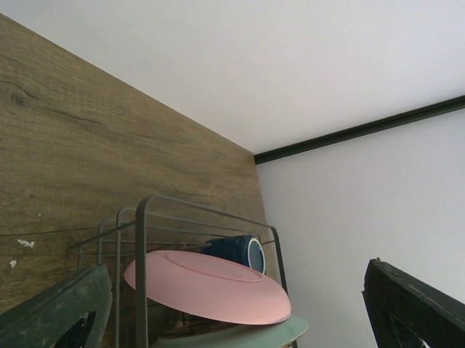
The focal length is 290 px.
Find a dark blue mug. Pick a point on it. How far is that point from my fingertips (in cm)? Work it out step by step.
Where the fingertips would meet: pixel (237, 279), depth ≈ 9.5 cm
Dark blue mug: pixel (236, 251), depth ≈ 47.0 cm
Ahead = object depth − fingertip depth = 47.0 − 9.5 = 37.5 cm
Right of the fingertips ≈ 0.1 cm
Down from the fingertips ≈ 8.9 cm
Straight-line distance = √(ahead² + right² + down²) = √(37.5² + 0.1² + 8.9²) = 38.5 cm
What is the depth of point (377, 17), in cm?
40.4
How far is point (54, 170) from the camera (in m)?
0.302
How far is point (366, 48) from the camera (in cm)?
47.6
